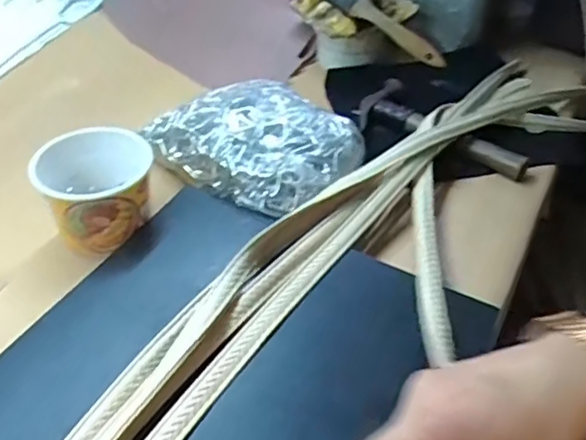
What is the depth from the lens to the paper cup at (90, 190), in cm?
50.1
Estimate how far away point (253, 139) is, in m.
0.557
